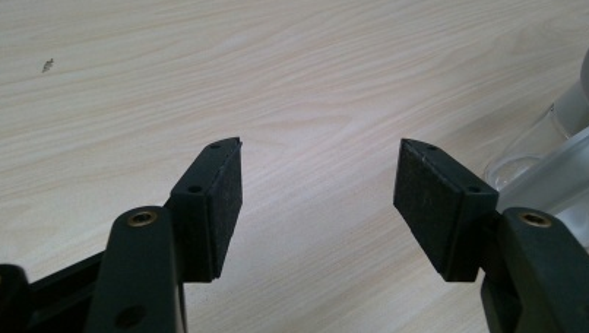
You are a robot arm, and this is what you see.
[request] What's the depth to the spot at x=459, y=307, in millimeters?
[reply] 171
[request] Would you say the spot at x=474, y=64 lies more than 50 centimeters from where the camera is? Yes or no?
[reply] no
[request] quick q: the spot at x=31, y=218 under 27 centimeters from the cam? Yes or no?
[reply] yes
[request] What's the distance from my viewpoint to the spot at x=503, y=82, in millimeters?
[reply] 282
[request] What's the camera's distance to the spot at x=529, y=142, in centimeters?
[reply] 18
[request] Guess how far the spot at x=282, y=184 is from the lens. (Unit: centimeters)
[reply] 20
